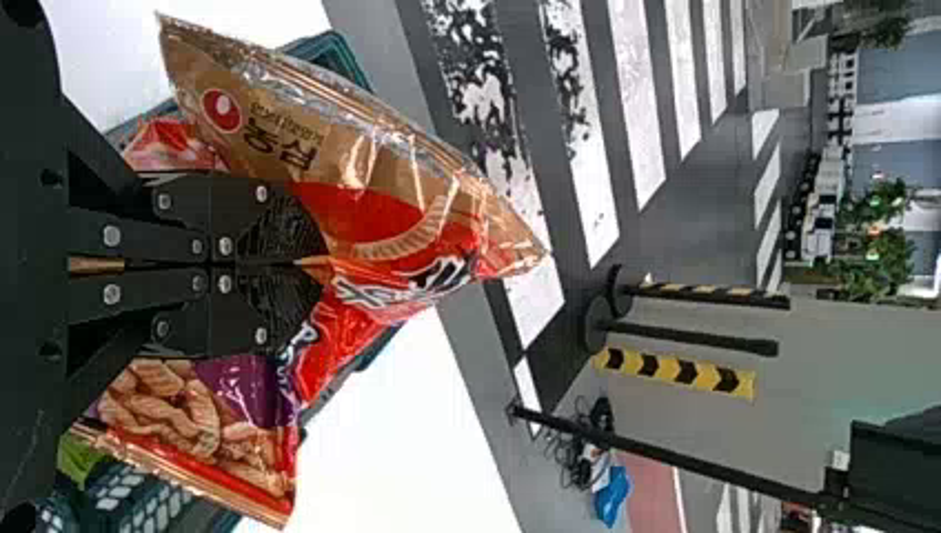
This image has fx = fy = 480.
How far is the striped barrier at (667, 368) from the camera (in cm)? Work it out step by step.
Actual span ≈ 76.8 cm
Edge pixels: (598, 355), (753, 386)
Span in pixels = √((753 − 598)² + (386 − 355)²) = 158 px
Depth = focal length × actual span / span in pixels = 480 × 76.8 / 158 = 233.3 cm
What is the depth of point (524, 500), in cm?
226.8
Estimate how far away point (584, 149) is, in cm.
249.6
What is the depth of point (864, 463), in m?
1.38
